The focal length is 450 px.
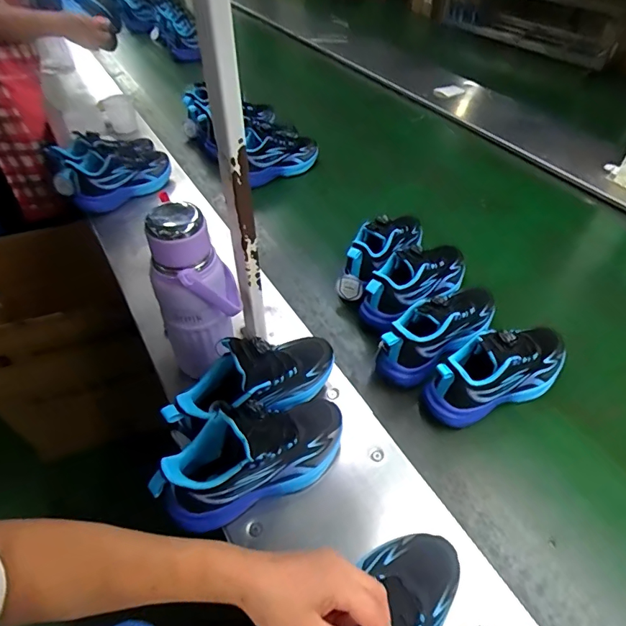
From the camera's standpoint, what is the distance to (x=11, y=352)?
1049 millimetres

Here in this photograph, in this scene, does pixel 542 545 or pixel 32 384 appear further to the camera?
pixel 32 384

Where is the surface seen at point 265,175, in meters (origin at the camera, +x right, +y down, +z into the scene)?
(-0.115, -0.330, 1.074)

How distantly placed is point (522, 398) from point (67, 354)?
3.274 feet

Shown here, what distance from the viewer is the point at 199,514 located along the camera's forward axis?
49.6 centimetres

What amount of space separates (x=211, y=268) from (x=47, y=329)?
70.0cm

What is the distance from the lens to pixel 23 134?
4.476ft

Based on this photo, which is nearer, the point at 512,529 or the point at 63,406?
the point at 512,529

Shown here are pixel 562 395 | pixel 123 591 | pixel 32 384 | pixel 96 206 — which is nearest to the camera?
pixel 123 591

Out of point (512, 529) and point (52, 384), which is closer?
point (512, 529)

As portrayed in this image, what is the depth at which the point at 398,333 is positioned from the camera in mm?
612

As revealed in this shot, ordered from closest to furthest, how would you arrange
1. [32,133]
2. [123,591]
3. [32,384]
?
[123,591] < [32,384] < [32,133]

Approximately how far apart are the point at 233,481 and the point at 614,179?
110.4 cm

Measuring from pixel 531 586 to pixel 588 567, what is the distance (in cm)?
7.3

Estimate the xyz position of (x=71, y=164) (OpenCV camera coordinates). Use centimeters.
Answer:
(-49.9, -30.7, 92.4)

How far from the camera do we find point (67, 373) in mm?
1133

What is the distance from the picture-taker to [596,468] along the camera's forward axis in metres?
0.585

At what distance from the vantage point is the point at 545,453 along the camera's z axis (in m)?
0.604

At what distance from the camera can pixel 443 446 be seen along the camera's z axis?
0.612 metres

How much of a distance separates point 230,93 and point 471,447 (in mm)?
521

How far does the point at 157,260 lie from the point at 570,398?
0.609 m

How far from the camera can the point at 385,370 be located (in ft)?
2.125

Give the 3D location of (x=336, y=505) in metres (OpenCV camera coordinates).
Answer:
(0.054, 0.442, 1.026)
